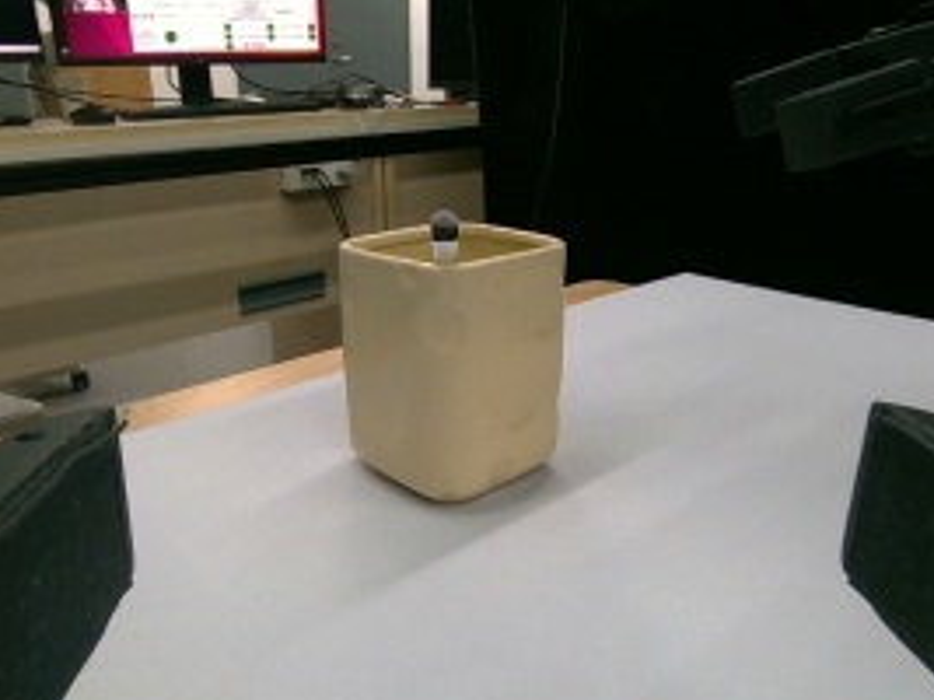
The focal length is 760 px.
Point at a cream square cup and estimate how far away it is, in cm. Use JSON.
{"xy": [449, 327], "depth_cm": 29.9}
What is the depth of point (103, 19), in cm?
156.8
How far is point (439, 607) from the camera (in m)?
0.273
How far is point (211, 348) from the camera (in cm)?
227.6
